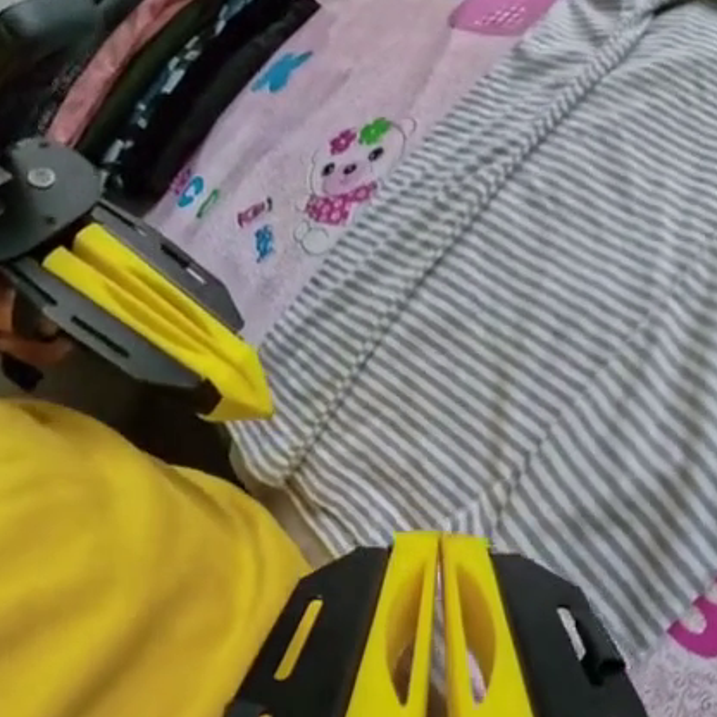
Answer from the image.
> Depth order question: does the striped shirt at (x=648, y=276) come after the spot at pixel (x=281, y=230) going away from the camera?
no
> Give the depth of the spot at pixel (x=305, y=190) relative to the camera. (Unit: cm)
45.0 cm
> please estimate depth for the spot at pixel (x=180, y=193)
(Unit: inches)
24.6 in
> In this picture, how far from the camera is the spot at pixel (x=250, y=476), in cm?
33.1 cm
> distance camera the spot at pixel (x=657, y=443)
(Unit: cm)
17.8 cm
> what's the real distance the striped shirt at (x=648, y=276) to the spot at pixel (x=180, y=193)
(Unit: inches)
22.6 in
